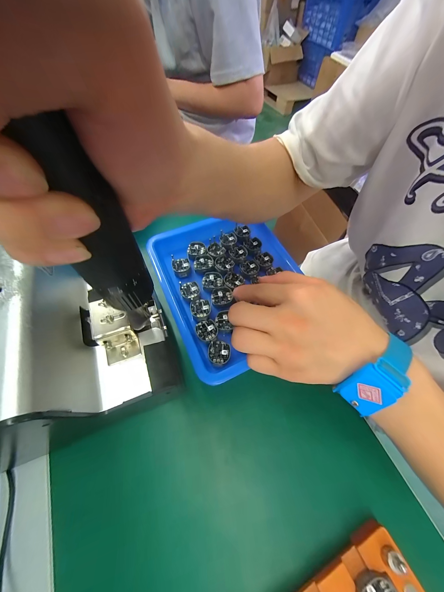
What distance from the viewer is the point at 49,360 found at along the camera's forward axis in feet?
0.483

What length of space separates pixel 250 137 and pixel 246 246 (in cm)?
69.7

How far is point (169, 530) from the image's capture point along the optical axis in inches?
7.48

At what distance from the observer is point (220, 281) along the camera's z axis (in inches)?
11.12

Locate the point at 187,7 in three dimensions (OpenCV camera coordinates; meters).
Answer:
(-0.076, -0.641, 0.469)

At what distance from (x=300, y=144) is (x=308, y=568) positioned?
39.0 centimetres

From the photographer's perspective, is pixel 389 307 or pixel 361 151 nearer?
pixel 361 151

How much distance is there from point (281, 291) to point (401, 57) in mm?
197

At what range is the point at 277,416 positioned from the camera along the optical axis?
0.738 feet

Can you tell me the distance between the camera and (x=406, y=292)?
0.245 m

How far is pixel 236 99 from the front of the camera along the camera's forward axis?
1.849 feet

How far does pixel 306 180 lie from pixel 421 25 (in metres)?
0.120

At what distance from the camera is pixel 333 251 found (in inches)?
16.25

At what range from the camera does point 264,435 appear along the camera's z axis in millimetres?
217

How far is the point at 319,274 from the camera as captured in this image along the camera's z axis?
39.6 cm

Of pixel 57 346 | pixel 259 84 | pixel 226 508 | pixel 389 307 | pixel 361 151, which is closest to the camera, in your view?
pixel 57 346

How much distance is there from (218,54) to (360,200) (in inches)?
21.06

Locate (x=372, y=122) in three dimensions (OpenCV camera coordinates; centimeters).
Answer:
(13.3, -15.4, 18.7)

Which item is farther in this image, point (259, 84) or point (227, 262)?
point (259, 84)

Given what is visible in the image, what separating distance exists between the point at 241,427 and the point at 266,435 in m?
0.027

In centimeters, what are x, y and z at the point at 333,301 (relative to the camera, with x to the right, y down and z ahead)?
(9.1, 0.4, 17.3)

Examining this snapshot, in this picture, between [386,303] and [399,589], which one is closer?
[399,589]

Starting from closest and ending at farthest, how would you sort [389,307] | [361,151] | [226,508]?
[226,508] → [361,151] → [389,307]
